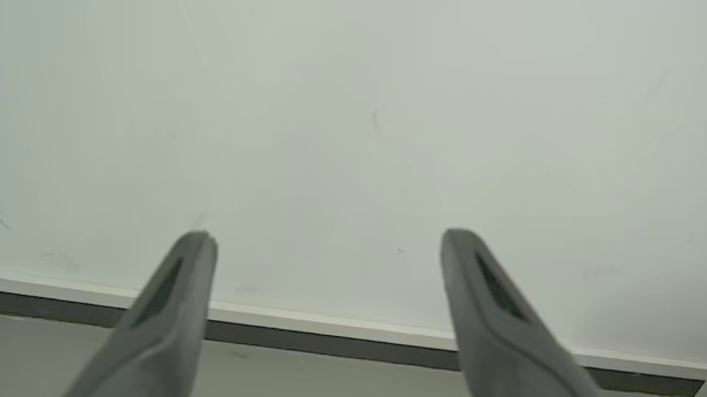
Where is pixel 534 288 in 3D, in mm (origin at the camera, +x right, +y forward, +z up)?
(259, 817, -130)

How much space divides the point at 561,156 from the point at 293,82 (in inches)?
13.81

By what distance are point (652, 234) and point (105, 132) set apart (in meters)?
0.73

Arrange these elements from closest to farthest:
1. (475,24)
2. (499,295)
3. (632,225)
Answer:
(499,295)
(475,24)
(632,225)

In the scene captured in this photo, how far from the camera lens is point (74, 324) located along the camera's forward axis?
0.78 m

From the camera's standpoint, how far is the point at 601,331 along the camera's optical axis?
2.845ft

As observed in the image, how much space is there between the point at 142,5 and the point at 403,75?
302 millimetres

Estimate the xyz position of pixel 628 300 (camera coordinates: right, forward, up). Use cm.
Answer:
(40.3, 84.0, -15.0)

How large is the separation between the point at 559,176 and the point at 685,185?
17.4 cm

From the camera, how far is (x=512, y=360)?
79mm

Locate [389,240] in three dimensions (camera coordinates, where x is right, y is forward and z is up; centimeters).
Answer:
(4.9, 76.2, -5.7)

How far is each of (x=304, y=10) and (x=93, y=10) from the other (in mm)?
232

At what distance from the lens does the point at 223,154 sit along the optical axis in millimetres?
684

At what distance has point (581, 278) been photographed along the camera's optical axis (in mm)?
815

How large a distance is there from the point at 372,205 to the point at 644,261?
0.40m

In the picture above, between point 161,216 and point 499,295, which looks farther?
point 161,216

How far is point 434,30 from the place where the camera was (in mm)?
636

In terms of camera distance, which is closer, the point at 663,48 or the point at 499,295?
the point at 499,295

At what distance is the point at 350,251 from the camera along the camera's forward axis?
766mm

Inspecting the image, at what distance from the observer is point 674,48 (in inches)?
26.25

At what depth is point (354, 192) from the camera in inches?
28.48

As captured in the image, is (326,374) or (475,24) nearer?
(475,24)

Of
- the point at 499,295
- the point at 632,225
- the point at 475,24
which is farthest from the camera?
the point at 632,225
